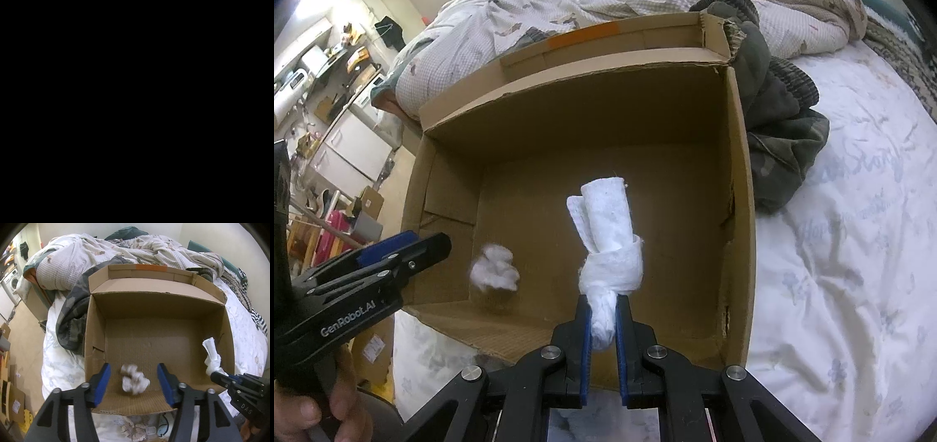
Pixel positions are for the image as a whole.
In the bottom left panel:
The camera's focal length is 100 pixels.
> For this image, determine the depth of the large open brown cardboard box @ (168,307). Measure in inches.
7.8 in.
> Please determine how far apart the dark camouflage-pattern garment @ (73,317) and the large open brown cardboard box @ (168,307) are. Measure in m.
0.229 m.
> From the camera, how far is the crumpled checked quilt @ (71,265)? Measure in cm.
26.3 cm.
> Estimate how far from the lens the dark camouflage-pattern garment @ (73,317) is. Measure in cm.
22.9 cm.
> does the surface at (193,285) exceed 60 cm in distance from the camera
Nope.
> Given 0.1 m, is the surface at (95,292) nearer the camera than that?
Nope.
